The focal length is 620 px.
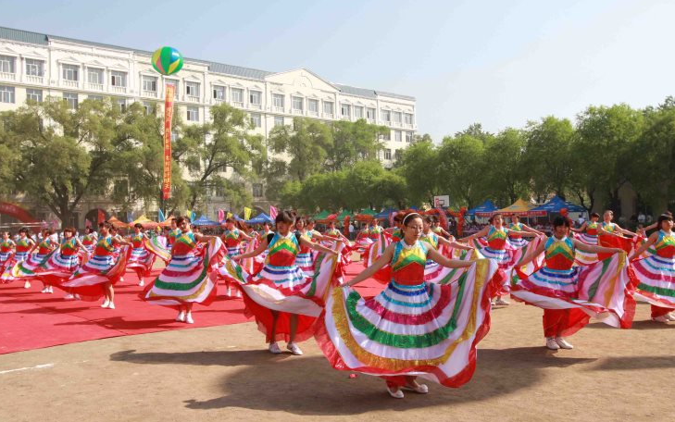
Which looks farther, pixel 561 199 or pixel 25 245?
pixel 561 199

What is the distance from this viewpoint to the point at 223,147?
5817 centimetres

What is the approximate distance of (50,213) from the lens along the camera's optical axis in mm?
55595

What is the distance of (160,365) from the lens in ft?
24.0

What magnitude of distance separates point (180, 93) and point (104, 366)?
61148 mm

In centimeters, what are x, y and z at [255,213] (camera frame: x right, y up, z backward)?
(-905, -26, -6795)

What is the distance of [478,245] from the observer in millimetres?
13630

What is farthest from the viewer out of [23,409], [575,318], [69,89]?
[69,89]

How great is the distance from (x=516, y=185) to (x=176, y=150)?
29.9m

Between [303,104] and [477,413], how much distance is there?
73.3m

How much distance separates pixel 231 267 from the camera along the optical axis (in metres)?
8.47

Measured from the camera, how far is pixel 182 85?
65678 mm

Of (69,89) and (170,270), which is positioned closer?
(170,270)

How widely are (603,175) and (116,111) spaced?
38.0m

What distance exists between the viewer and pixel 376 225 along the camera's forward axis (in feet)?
64.2

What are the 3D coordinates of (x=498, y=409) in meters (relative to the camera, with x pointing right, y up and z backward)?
(1.40, -1.73, -5.32)

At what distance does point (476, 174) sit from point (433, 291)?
41.2m

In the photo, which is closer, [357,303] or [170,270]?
[357,303]

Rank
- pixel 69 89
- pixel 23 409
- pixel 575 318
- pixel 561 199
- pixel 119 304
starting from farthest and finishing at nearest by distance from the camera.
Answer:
pixel 69 89 > pixel 561 199 > pixel 119 304 > pixel 575 318 > pixel 23 409

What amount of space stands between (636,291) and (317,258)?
5439 mm

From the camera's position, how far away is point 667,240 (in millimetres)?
10107

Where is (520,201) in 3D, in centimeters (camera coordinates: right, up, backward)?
(1113, 59, -3719)

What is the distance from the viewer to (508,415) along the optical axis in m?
5.13
